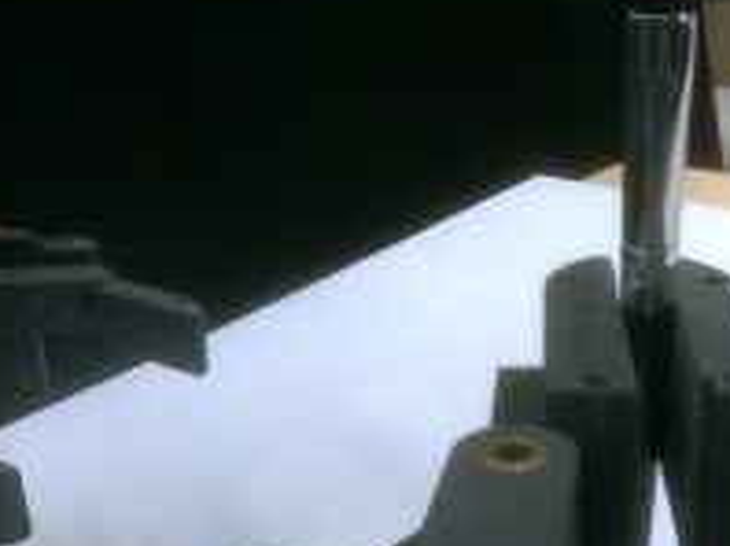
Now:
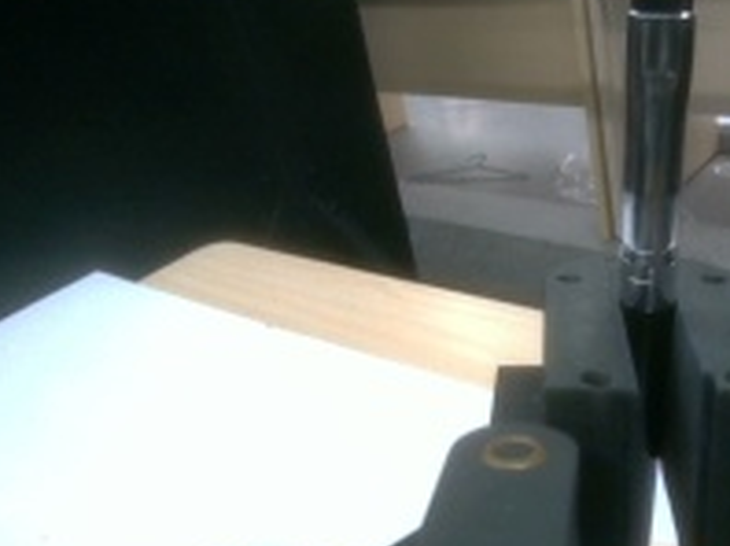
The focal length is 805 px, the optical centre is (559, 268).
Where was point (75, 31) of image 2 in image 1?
[461, 20]
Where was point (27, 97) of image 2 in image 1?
[423, 75]
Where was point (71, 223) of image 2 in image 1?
[446, 184]
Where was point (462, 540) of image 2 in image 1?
on the gripper
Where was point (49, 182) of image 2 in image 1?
[433, 148]
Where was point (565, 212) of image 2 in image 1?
out of view
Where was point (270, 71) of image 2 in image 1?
[615, 55]
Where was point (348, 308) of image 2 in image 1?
out of view
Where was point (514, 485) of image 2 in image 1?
on the gripper
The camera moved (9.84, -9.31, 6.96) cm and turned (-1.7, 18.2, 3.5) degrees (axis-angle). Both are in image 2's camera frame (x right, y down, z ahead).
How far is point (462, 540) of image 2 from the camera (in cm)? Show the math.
Match in image 1: it moves with the camera, so can't triangulate
Estimated depth ≈ 5.9 cm
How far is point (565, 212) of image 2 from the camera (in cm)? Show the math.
Match in image 1: out of view, so can't triangulate
Estimated depth ≈ 194.5 cm
